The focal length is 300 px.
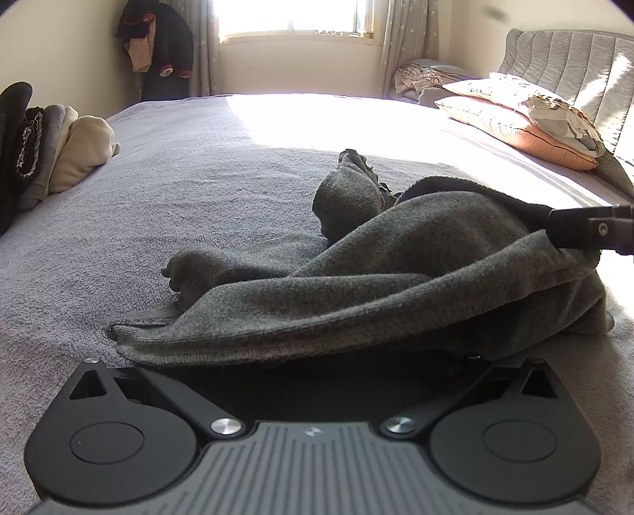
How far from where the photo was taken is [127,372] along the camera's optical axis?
8.1cm

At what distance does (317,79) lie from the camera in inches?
81.49

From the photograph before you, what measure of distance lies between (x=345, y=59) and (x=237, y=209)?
2422 millimetres

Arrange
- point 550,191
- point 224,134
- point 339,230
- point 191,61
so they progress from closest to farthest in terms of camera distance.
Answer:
point 339,230
point 550,191
point 224,134
point 191,61

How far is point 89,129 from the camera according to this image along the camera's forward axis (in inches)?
13.94

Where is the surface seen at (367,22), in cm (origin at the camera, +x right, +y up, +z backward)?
(47.9, 209.6, -182.3)

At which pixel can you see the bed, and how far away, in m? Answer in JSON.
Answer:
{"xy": [197, 190], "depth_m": 0.296}

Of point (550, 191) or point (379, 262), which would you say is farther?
point (550, 191)

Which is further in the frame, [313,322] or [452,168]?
[452,168]

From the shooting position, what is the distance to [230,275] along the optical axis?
0.427 feet

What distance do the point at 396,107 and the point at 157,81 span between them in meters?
1.834

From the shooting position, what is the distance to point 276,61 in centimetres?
197.4

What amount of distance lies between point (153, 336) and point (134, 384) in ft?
0.075

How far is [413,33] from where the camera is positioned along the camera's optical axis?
1.745 metres

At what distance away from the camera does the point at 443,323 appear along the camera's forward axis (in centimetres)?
7.9

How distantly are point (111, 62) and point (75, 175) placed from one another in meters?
2.031

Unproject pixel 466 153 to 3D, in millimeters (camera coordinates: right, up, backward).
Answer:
(317, 234, -509)

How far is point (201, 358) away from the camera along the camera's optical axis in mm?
86

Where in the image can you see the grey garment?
(396, 293)
